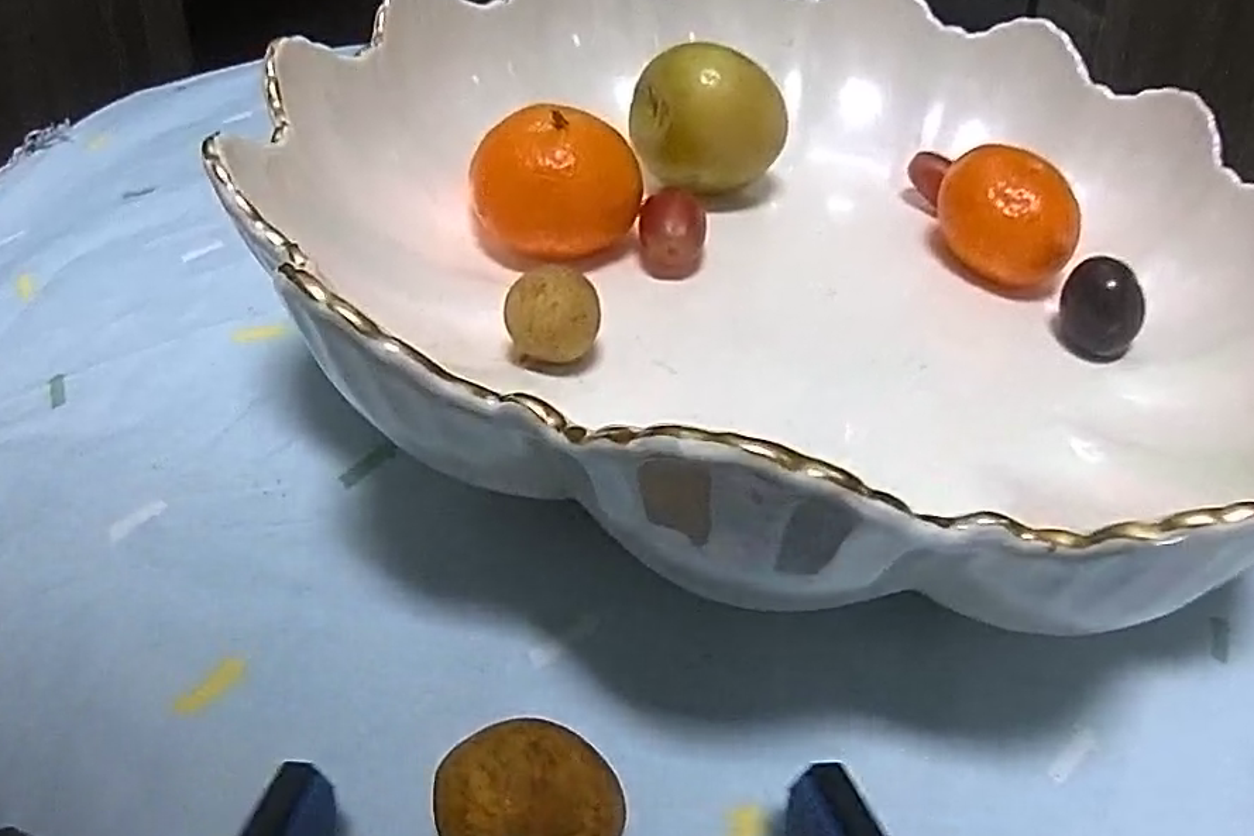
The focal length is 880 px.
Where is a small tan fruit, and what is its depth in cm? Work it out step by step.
Pixel: (552, 317)
Endpoints: (552, 265), (552, 368)
Size in pixels = 368 - 265 = 103 px
Real size ≈ 2.3 cm
Depth = focal length × real size / size in pixels = 880 × 2.3 / 103 = 19.7 cm
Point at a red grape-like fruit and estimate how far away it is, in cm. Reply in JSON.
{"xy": [672, 233], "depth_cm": 21.3}
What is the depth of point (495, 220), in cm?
21.6
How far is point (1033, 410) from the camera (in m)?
0.189
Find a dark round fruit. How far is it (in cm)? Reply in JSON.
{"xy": [1102, 308], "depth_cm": 19.3}
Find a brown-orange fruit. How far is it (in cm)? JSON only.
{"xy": [531, 825], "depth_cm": 11.4}
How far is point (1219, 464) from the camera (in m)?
0.151
